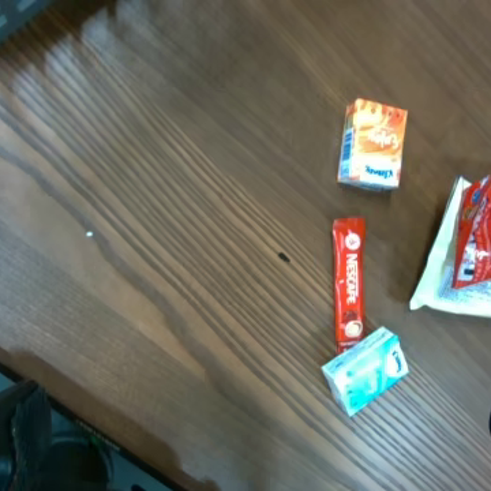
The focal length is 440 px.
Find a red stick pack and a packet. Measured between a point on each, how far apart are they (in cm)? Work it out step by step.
Red stick pack: at (349, 227), depth: about 41.4 cm
Packet: at (368, 368), depth: about 40.0 cm
Difference across the image: about 13.0 cm
Depth difference = 41.4 - 40.0 = 1.4 cm
Straight-line distance = sqrt(difference across the image^2 + depth difference^2) = sqrt(13.0^2 + 1.4^2) = 13.1 cm
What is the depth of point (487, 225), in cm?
39.1
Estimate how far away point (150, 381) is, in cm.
37.7
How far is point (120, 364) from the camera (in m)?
0.37
